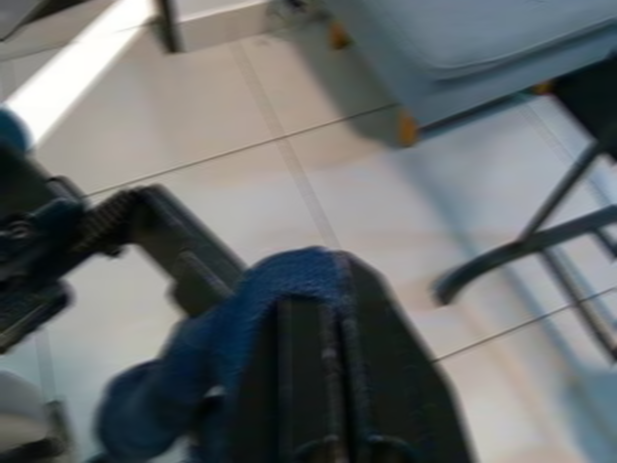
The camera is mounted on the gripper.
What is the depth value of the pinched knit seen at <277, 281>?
0.087 m.
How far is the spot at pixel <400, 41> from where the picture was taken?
0.890 m.
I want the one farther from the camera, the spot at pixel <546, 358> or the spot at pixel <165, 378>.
The spot at pixel <546, 358>.
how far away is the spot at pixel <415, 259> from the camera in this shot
1.030 m.
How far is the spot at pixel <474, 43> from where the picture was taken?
0.860 m.
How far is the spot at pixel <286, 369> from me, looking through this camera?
0.074 m.
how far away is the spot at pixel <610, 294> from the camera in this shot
1.008 m.
